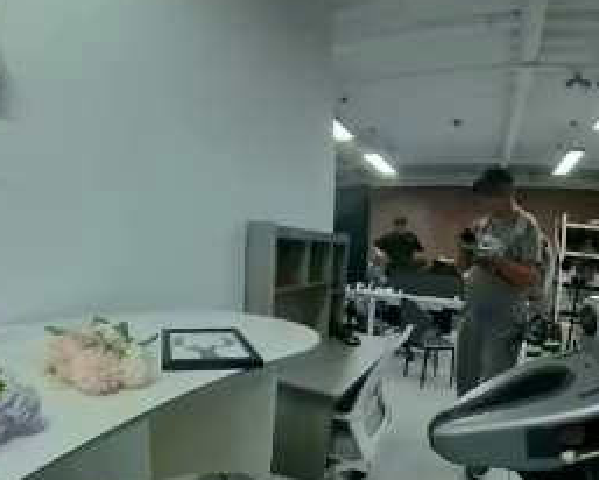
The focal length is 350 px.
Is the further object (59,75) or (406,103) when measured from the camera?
(406,103)

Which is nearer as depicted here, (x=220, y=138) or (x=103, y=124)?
(x=103, y=124)

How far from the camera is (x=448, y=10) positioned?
2.25 m

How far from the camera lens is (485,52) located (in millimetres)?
2680

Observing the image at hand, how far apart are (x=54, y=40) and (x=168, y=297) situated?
77.6 centimetres

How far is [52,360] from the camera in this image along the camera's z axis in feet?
1.15

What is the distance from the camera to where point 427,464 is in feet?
6.03

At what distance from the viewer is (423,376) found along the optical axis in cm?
329.0

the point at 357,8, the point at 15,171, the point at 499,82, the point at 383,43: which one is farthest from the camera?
the point at 499,82

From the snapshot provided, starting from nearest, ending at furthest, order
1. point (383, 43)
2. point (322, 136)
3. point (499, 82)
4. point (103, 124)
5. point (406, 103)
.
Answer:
1. point (103, 124)
2. point (322, 136)
3. point (383, 43)
4. point (499, 82)
5. point (406, 103)

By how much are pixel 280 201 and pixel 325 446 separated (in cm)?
108.2

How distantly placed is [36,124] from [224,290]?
83.6cm

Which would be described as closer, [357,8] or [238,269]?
[238,269]

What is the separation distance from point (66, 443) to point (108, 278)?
26.07 inches

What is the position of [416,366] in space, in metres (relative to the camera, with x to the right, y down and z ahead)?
(1.332, 1.363, 3.731)

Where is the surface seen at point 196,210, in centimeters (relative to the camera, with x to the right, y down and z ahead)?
(-33.6, -10.3, 113.7)

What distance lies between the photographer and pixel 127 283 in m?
0.88

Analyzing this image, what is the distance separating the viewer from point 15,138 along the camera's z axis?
60.8 cm

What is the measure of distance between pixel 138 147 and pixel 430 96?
3.66m

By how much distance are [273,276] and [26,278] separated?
879 mm

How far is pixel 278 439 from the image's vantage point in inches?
52.16

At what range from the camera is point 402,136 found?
492.8 cm

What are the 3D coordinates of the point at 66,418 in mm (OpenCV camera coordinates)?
(-235, 179, 275)
